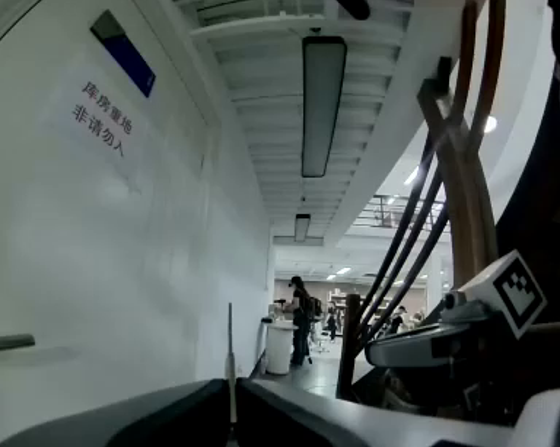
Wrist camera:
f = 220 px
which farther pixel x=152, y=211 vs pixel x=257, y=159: Pixel x=257, y=159.
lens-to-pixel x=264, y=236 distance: 3.34 m.
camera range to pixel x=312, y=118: 1.45 m.
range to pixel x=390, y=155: 1.99 m.
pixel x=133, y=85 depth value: 0.56 m.
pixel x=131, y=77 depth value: 0.55 m.
